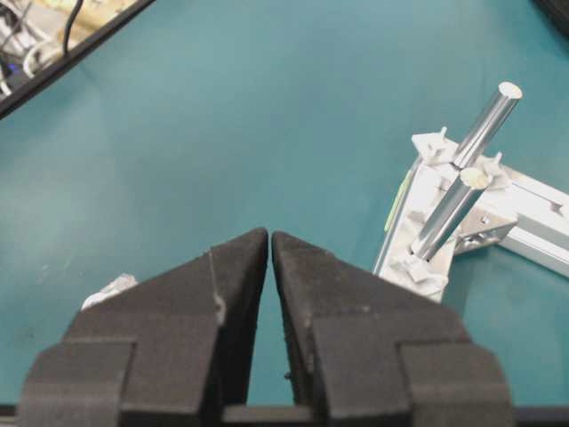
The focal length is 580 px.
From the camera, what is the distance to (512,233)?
30.5cm

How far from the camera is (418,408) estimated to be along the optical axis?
0.225 ft

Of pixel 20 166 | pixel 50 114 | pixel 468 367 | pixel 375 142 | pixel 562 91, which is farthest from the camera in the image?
pixel 562 91

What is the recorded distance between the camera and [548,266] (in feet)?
1.021

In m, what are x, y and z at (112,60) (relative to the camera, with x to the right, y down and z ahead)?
(-0.101, -0.096, 0.347)

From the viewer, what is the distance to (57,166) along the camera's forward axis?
285 mm

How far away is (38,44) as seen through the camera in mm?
325

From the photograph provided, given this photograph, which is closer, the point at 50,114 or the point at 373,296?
the point at 373,296

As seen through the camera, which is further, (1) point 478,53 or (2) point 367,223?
(1) point 478,53

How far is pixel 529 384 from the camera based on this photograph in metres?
0.265

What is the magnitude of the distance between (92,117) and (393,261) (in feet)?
0.587

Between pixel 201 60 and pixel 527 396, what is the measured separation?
0.870 feet

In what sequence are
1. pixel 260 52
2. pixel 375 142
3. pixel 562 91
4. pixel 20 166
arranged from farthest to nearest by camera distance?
pixel 562 91 → pixel 260 52 → pixel 375 142 → pixel 20 166

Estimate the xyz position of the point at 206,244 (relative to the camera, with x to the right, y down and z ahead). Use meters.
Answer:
(-0.036, 0.011, 0.276)

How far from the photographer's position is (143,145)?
30.8 centimetres

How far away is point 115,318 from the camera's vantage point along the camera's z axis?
82 mm

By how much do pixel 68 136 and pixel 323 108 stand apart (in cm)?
15.4

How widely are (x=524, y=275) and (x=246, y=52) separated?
0.724 ft

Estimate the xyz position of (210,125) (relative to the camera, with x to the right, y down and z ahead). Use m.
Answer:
(-0.041, -0.055, 0.331)

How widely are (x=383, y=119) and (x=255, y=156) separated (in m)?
0.096

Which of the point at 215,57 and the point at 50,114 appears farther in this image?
the point at 215,57

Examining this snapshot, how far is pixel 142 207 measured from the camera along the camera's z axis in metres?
0.281

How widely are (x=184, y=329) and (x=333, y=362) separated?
0.021 m
